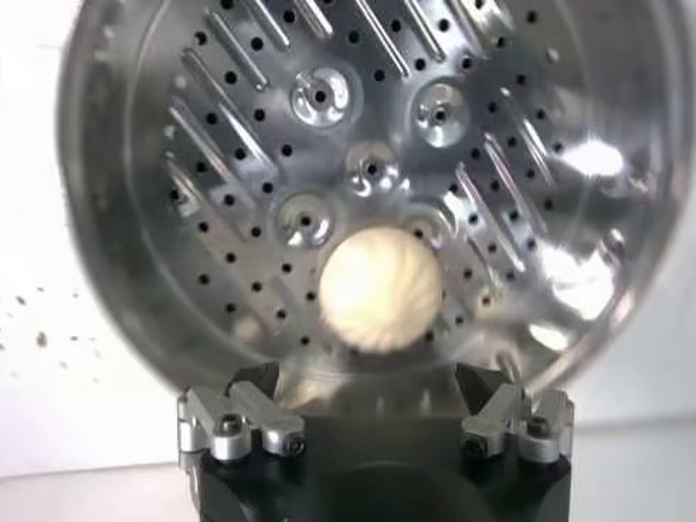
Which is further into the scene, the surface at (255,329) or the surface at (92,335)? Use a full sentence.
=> Looking at the surface at (255,329) and the surface at (92,335), the one further back is the surface at (92,335).
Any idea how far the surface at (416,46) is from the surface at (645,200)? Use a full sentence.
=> A straight line from the surface at (416,46) to the surface at (645,200) would be 15.5 cm long.
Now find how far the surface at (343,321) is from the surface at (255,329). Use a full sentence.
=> A string stretched from the surface at (255,329) to the surface at (343,321) would measure 6.3 cm.
